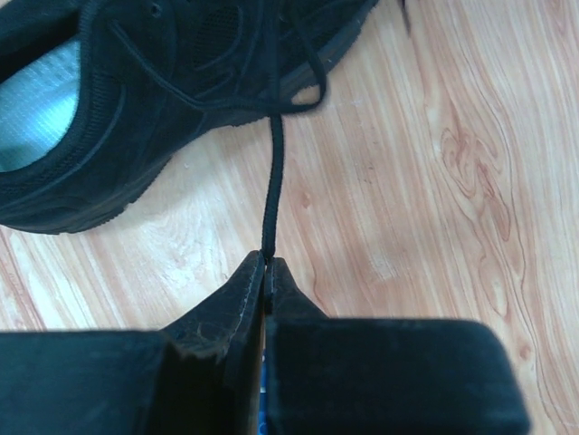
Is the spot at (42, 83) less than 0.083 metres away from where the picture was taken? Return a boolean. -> False
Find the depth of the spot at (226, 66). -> 0.171 metres
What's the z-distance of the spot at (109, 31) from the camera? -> 0.131 metres
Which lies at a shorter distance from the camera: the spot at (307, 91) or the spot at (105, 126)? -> The spot at (105, 126)
